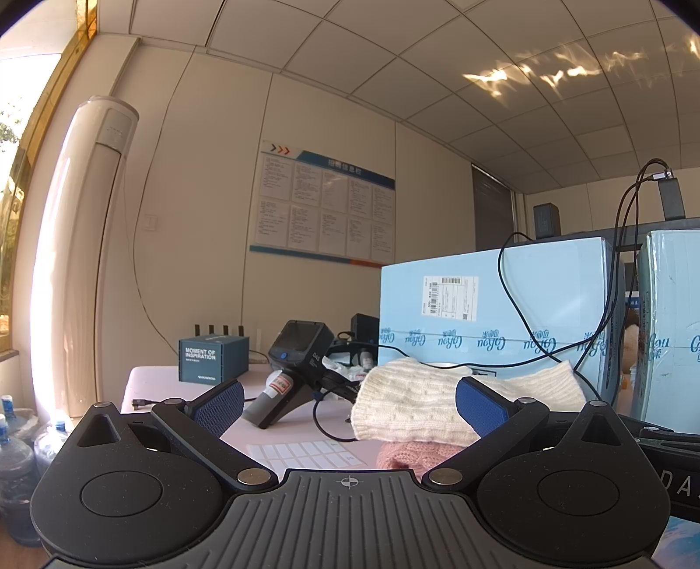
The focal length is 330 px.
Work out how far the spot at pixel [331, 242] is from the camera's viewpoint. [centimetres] The range from the camera to the spot at pixel [331, 242] is 232.2 centimetres.
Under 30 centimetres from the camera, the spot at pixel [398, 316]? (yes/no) No
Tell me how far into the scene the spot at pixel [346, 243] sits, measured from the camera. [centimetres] Relative to the camera, the spot at pixel [346, 243] sits at a depth of 239.5 centimetres.
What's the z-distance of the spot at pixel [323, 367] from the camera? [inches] Relative to the camera, the spot at pixel [323, 367] sits at a depth of 19.1 inches.
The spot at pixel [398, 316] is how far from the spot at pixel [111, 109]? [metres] The vector from the spot at pixel [111, 109] to the spot at pixel [398, 316] has a length of 1.523 metres.
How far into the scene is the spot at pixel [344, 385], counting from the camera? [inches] The spot at pixel [344, 385] has a depth from the camera of 19.6 inches.
